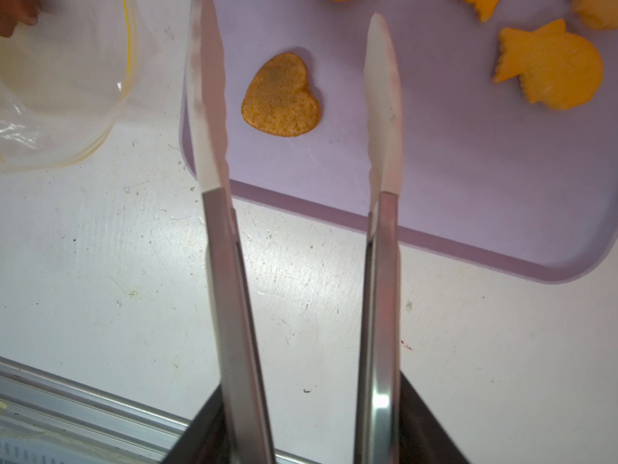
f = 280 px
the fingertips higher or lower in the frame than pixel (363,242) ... lower
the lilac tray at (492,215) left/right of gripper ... right
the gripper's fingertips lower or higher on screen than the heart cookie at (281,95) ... lower
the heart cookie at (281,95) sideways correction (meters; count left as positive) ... 0.027
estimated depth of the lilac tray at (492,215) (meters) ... 0.209
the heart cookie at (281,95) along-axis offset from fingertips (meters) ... 0.147
